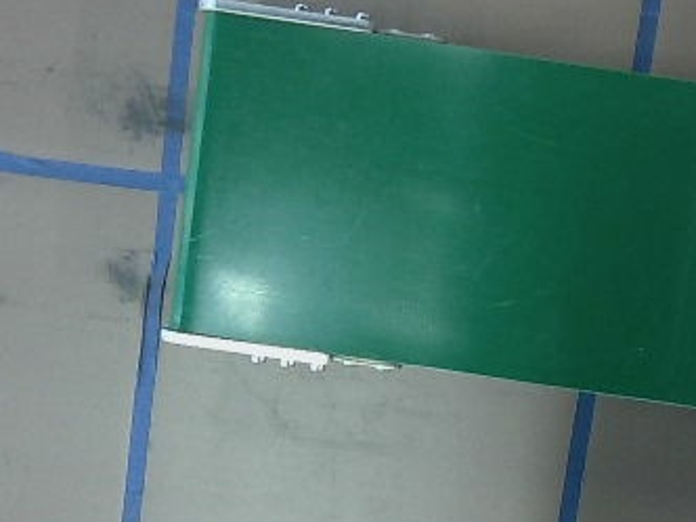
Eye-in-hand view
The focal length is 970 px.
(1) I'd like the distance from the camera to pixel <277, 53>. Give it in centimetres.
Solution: 46.4 cm
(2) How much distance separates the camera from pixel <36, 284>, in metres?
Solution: 0.558 m
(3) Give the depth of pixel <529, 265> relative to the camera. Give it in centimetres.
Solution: 44.8 cm
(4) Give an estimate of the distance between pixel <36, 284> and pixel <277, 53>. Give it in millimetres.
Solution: 200 mm
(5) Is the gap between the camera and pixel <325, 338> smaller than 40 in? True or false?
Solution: true
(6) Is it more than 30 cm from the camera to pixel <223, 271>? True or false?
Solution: true
